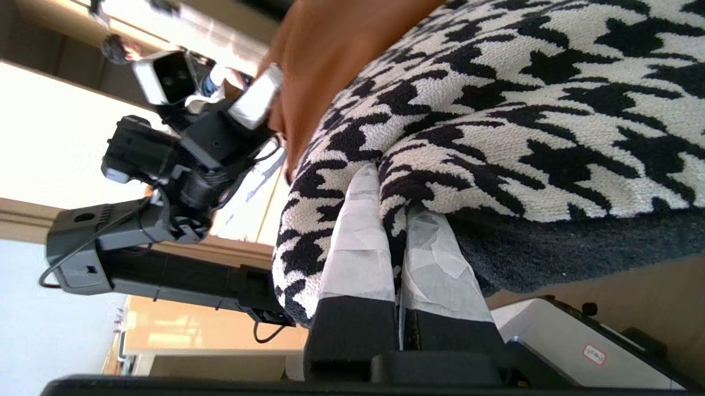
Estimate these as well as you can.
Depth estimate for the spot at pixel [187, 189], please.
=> 0.413 metres
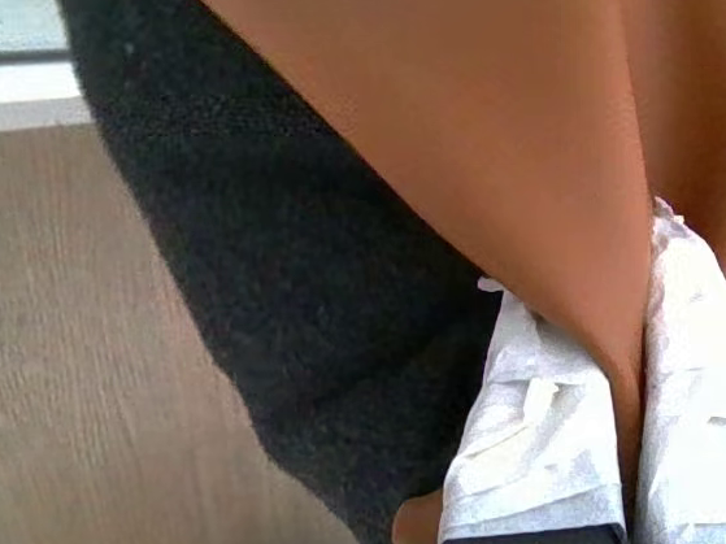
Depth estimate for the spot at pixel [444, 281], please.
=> 0.130 metres
